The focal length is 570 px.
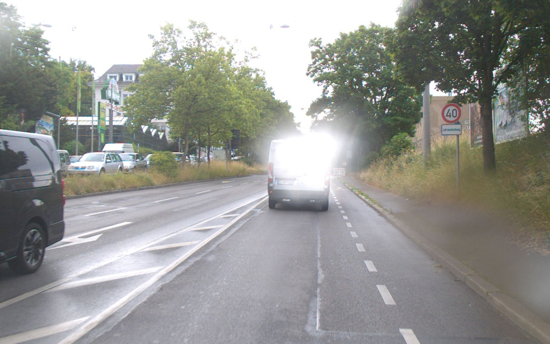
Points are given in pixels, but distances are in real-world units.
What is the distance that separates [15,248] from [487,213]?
990 cm

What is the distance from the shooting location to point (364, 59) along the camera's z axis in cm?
6156

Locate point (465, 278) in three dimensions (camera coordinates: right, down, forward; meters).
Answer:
(2.60, 1.38, 7.82)

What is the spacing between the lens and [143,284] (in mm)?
6945

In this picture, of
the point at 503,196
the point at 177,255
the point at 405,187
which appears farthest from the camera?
the point at 405,187

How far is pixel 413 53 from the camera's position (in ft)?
65.1

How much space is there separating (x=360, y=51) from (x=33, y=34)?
3040 cm

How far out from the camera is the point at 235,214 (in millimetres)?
15710

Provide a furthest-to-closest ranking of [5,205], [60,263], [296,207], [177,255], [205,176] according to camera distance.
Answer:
1. [205,176]
2. [296,207]
3. [177,255]
4. [60,263]
5. [5,205]

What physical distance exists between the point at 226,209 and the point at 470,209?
7016 millimetres

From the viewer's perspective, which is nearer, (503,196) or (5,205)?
(5,205)

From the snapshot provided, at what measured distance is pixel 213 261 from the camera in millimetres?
8541

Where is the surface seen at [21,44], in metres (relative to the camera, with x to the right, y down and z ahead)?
(-20.50, -9.80, 45.91)

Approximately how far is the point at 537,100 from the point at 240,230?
11620 millimetres

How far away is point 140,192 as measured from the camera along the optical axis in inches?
1024

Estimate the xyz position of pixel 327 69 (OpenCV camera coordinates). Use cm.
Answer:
(607, -1126, 6539)

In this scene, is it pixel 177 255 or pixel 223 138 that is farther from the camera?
pixel 223 138

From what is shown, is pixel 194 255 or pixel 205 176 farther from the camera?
pixel 205 176

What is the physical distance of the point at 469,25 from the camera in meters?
16.3

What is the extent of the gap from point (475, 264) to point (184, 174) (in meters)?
32.4

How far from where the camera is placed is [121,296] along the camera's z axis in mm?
6233

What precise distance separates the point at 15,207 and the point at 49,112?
40.4m

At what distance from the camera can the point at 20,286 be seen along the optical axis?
6.66 metres
